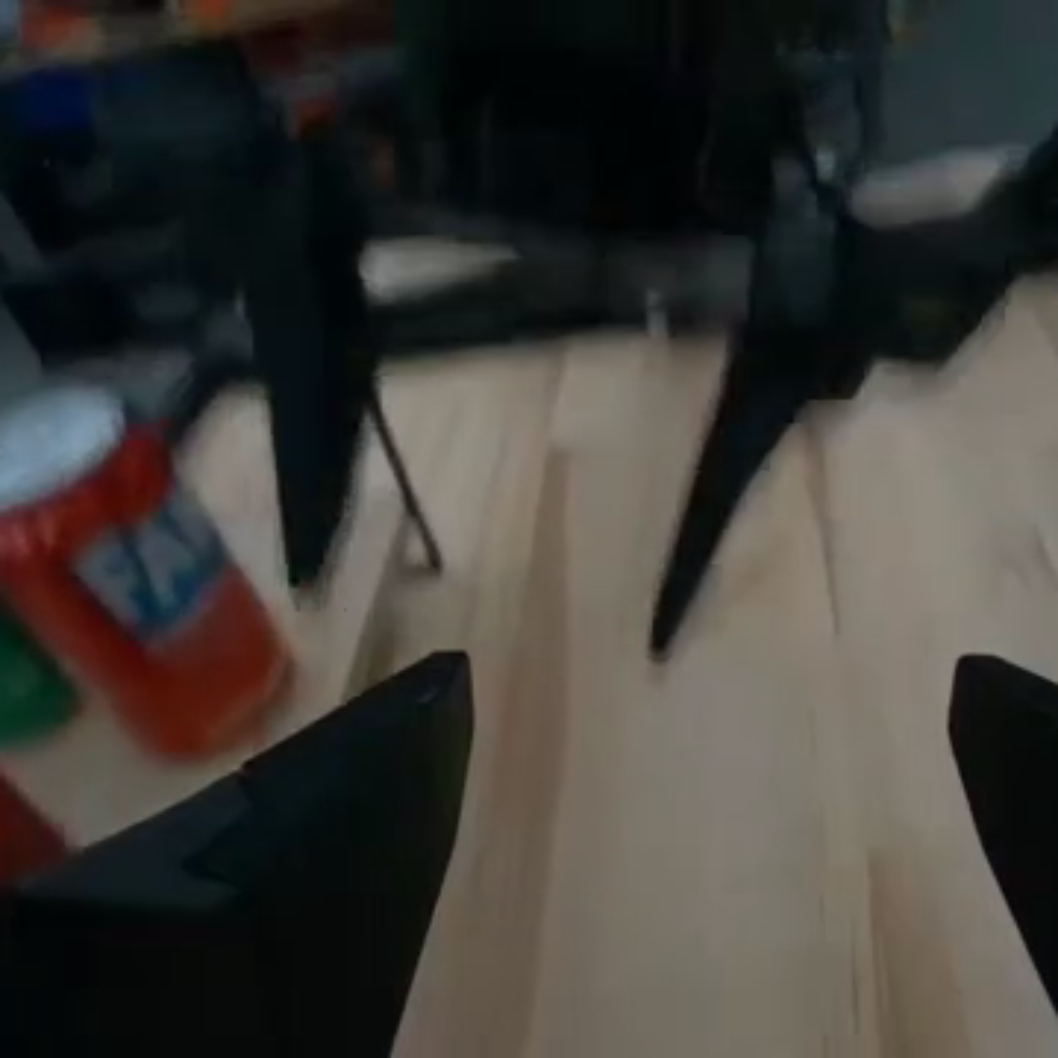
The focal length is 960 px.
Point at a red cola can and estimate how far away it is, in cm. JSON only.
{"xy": [89, 539], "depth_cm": 27.5}
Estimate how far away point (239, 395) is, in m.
0.648
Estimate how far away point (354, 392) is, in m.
0.189
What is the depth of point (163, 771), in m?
0.340
